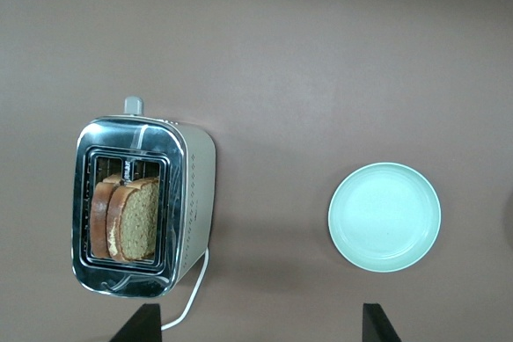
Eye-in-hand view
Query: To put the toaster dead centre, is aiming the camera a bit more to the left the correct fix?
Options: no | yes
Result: yes
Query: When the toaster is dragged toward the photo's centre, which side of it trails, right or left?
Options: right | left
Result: left
